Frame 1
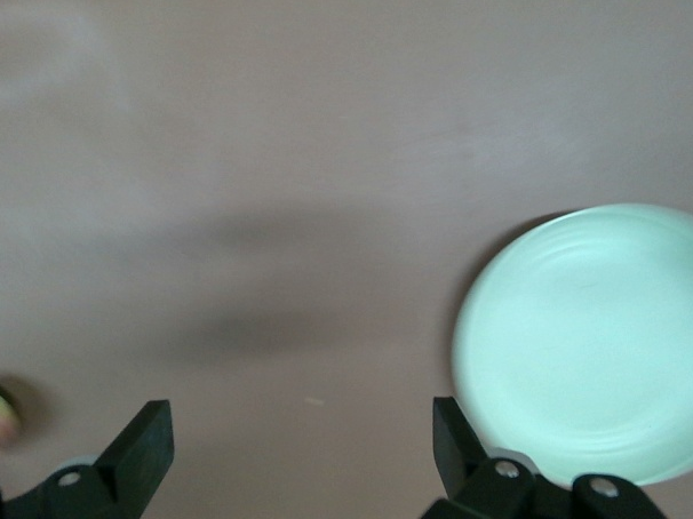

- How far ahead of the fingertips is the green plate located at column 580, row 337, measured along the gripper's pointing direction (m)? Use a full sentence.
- The axial distance from the jaws to the green plate located at column 580, row 337 is 0.189m.
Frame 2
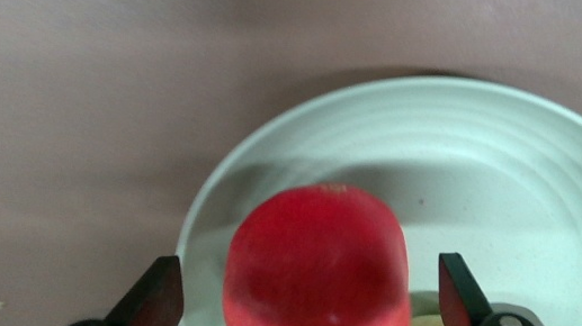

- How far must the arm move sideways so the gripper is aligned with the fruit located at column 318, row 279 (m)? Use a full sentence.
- The lateral shift required before the jaws line up with the fruit located at column 318, row 279 is 0.003m right.
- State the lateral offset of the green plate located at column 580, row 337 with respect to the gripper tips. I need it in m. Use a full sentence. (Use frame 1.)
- To be in line with the green plate located at column 580, row 337, the fingertips should slide 0.215m right.
